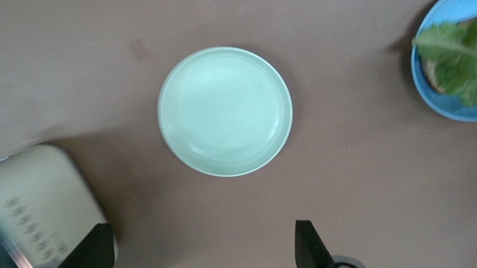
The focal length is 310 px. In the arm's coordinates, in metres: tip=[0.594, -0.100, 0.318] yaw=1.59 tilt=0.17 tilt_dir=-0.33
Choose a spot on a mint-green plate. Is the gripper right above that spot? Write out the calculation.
Mint-green plate: at (225, 111)
Going straight down, the gripper lands at: (230, 102)
Offset right in the picture ~ -0.009 m
Offset up in the picture ~ -0.015 m
Picture right, in the arm's axes = (cos(yaw), sin(yaw)) = (cos(1.59), sin(1.59)) = (-0.019, 1.000)
Picture up, in the arm's axes = (-sin(yaw), cos(yaw)) = (-1.000, -0.019)
Move = offset right * picture right + offset up * picture up = -0.009 * (-0.019, 1.000) + (-0.015) * (-1.000, -0.019) = (0.015, -0.009) m
Goal = tip + move = (0.594, -0.100) + (0.015, -0.009) = (0.609, -0.109) m
Length of the move = sqrt(0.015**2 + (-0.009)**2) = 0.017 m
Lined up (within 0.02 m)? 0.017 < 0.02, so yes
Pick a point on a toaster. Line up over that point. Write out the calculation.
Toaster: at (33, 212)
Going straight down, the gripper lands at: (230, 102)
Offset right in the picture ~ -0.249 m
Offset up in the picture ~ -0.113 m
Picture right, in the arm's axes = (cos(yaw), sin(yaw)) = (cos(1.59), sin(1.59)) = (-0.019, 1.000)
Picture up, in the arm's axes = (-sin(yaw), cos(yaw)) = (-1.000, -0.019)
Move = offset right * picture right + offset up * picture up = -0.249 * (-0.019, 1.000) + (-0.113) * (-1.000, -0.019) = (0.118, -0.247) m
Goal = tip + move = (0.594, -0.100) + (0.118, -0.247) = (0.712, -0.347) m
Length of the move = sqrt(0.118**2 + (-0.247)**2) = 0.274 m
Lined up to begin with (within 0.02 m)? 0.274 >= 0.02, so no
